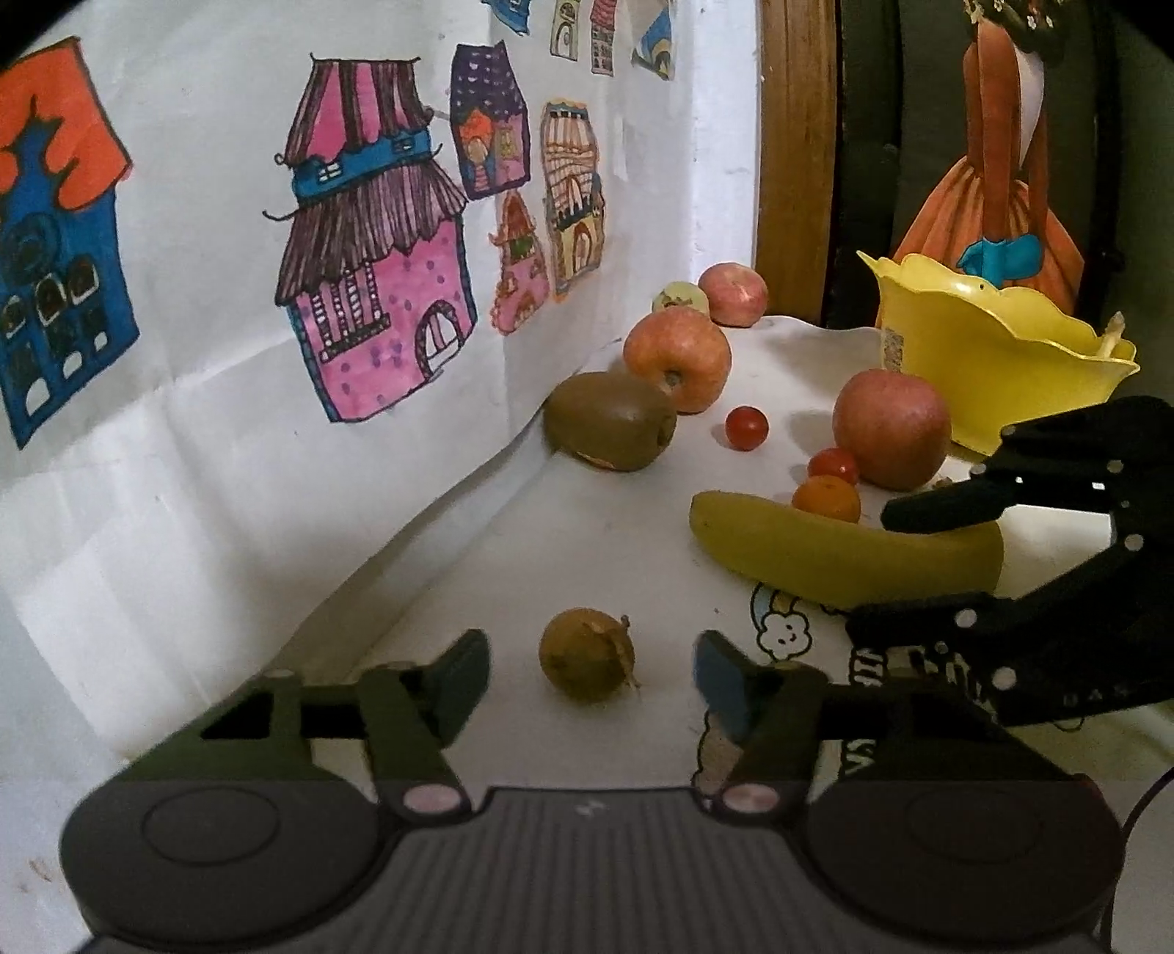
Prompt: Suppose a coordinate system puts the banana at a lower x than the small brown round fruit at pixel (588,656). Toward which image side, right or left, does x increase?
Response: left

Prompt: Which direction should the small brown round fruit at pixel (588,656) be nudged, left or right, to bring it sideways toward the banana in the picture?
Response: right

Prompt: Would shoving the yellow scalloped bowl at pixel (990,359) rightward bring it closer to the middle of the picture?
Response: no

